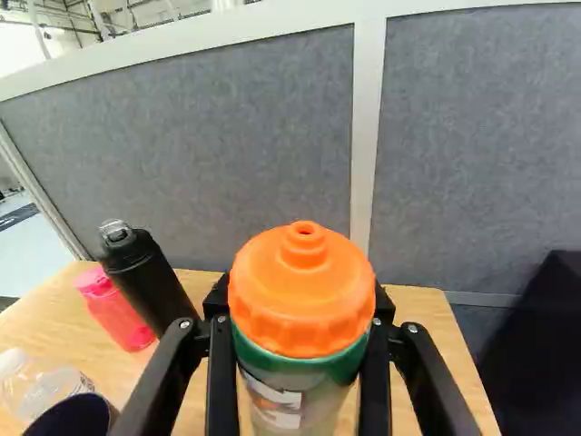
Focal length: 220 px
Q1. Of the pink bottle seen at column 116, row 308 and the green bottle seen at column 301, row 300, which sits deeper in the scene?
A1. pink bottle

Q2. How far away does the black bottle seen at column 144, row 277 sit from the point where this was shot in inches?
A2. 12.1

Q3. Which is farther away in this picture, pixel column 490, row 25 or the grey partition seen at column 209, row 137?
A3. grey partition seen at column 209, row 137

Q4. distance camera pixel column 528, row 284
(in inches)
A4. 17.4

